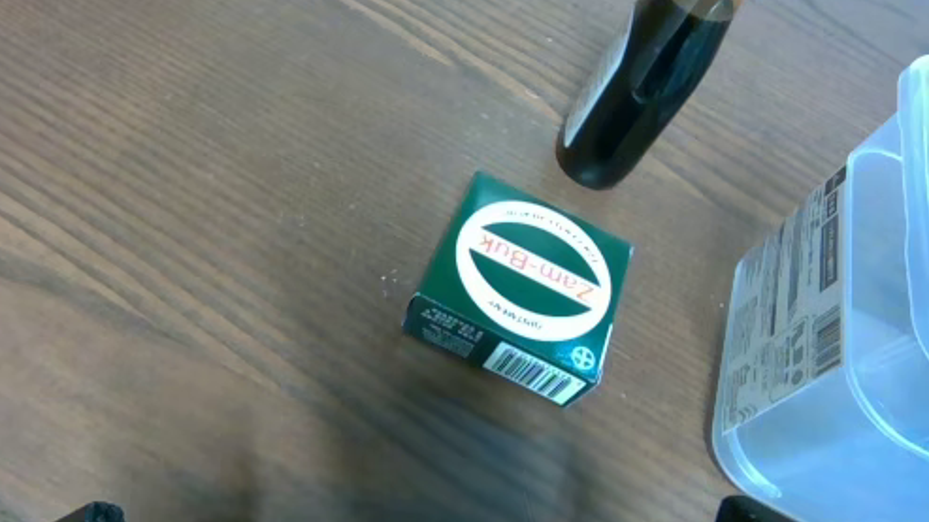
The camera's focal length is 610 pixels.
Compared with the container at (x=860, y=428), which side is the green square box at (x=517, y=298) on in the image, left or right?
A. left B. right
A. left

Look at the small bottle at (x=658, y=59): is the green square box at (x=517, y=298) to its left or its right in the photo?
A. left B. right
A. left

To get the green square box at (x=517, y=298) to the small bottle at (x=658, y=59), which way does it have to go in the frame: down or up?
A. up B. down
A. up

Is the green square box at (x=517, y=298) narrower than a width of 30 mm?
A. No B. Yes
A. No

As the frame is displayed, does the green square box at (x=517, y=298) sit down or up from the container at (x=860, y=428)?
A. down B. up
B. up

